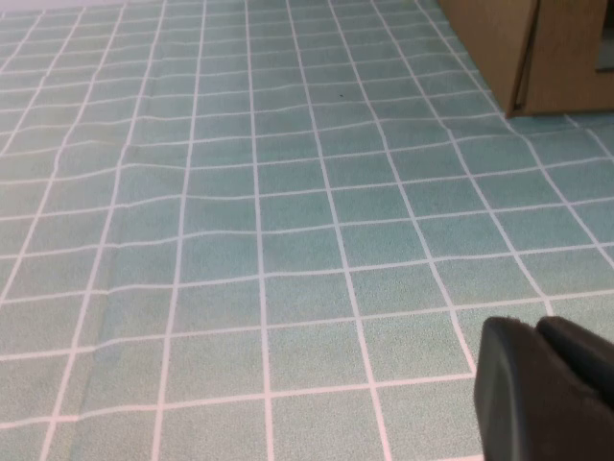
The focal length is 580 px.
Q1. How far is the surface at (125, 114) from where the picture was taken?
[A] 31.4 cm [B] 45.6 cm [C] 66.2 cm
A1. B

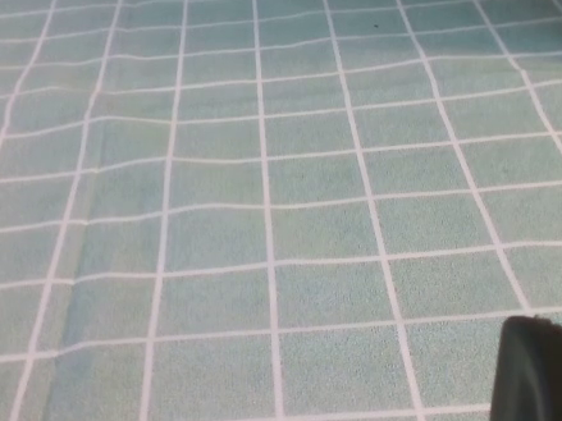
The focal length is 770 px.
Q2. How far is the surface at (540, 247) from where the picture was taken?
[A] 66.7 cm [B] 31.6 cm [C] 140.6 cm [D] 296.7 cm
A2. B

